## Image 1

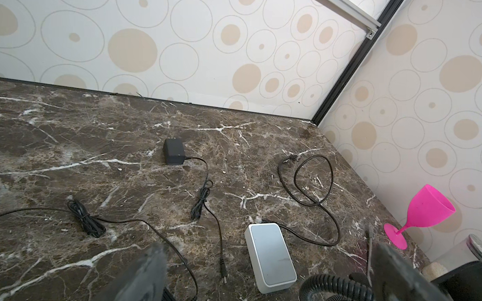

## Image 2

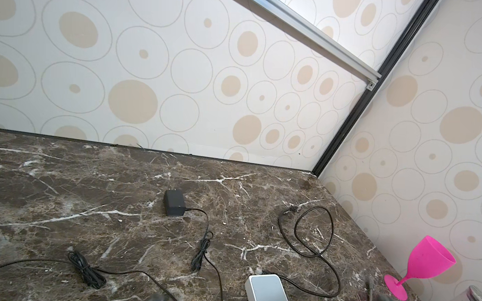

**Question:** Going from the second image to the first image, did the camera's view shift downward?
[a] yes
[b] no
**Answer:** a

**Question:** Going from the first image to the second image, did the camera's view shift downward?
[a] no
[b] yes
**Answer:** a

